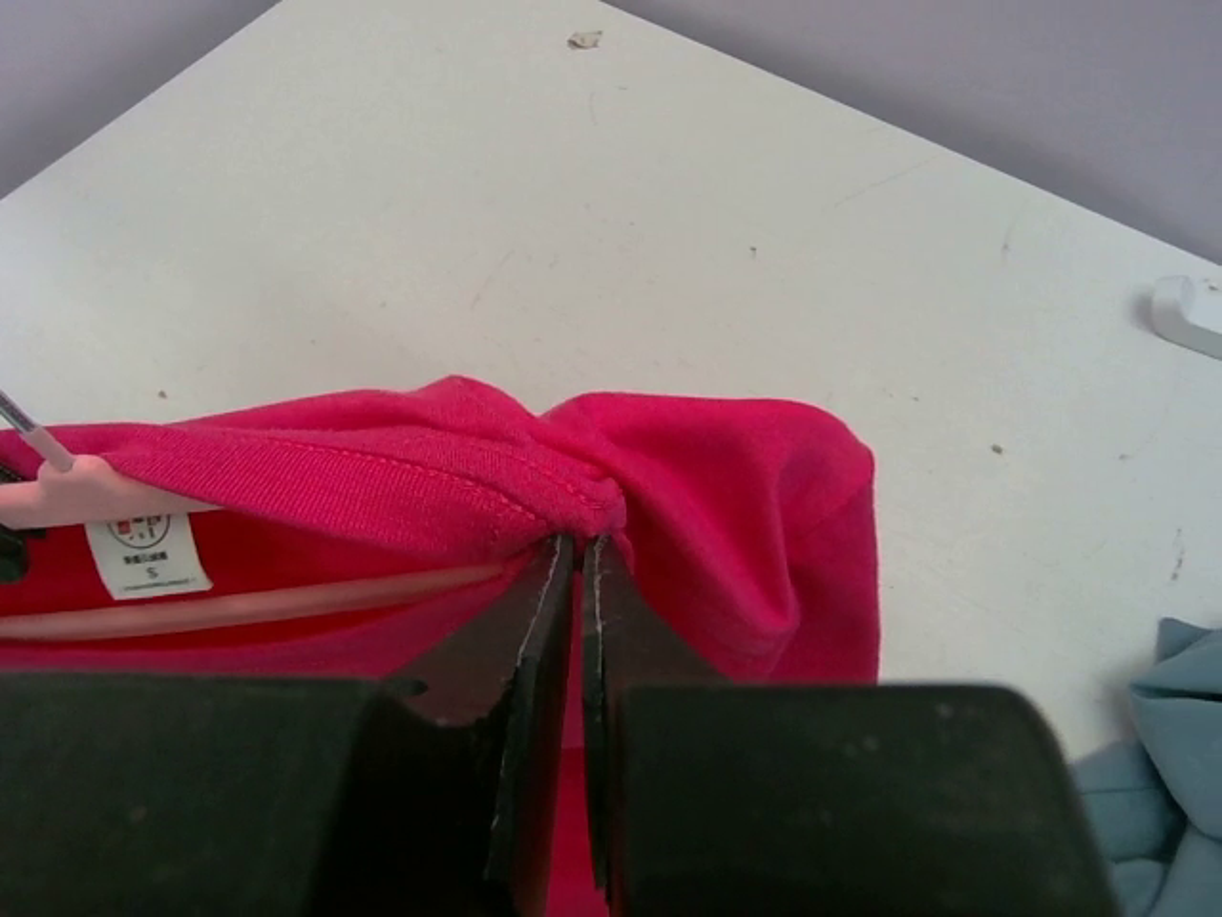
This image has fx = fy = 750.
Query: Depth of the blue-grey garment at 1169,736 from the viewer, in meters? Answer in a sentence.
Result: In this image, the depth of the blue-grey garment at 1169,736 is roughly 0.343 meters.
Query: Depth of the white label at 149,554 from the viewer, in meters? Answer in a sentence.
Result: In this image, the depth of the white label at 149,554 is roughly 0.166 meters.
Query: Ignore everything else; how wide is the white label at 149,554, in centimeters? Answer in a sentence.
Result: To fit around the white label at 149,554, the fingers should spread 2.4 centimeters.
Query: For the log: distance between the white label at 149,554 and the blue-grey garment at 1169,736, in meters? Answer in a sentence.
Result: The distance of the white label at 149,554 from the blue-grey garment at 1169,736 is about 0.417 meters.
